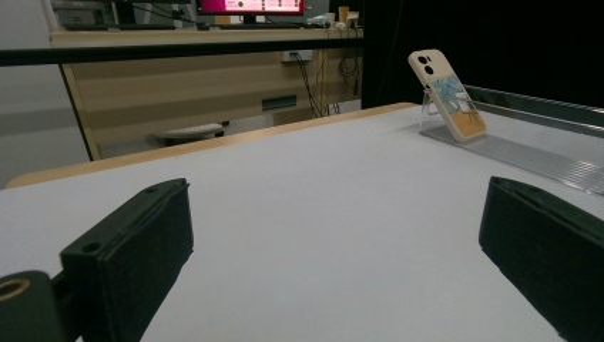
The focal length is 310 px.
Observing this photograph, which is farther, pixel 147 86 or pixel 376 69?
pixel 376 69

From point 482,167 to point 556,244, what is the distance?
15.12 inches

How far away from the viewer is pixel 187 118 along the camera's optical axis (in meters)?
1.467

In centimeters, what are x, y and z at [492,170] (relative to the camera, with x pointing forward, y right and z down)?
(39.7, 24.5, -0.1)

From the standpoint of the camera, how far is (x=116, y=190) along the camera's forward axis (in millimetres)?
350

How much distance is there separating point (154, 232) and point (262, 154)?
0.375m

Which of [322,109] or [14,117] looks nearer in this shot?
[14,117]

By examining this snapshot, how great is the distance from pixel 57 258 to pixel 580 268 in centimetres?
32.0

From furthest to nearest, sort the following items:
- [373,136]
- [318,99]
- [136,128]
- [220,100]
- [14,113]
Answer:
[318,99] → [220,100] → [136,128] → [14,113] → [373,136]

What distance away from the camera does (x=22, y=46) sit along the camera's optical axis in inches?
40.48

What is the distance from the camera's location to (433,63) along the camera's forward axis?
514 millimetres

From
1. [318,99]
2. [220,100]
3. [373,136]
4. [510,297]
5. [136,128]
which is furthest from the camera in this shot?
[318,99]

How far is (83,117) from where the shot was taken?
1238 millimetres

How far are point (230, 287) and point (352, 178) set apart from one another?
0.204 metres

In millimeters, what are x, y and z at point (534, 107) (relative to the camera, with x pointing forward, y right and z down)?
(438, 332, -91)

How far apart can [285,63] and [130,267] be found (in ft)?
5.412

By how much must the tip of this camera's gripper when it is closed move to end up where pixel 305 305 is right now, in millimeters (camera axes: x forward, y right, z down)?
(95, -8, 84)

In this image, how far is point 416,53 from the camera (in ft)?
1.667

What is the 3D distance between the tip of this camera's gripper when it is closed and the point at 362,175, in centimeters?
27.7

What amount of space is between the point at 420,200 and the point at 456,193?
0.047 meters

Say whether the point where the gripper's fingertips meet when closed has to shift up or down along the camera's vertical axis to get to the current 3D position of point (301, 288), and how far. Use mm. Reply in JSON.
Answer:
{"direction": "down", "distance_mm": 77}

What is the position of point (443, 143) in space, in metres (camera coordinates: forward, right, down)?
(0.485, 0.222, -0.044)

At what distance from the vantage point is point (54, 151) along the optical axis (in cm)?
120.7

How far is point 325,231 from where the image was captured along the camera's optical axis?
28.3 centimetres

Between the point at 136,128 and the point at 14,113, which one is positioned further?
the point at 136,128

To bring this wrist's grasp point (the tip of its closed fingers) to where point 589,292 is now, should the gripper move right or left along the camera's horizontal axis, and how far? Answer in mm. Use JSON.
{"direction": "right", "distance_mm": 48}

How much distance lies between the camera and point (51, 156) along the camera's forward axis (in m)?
1.207
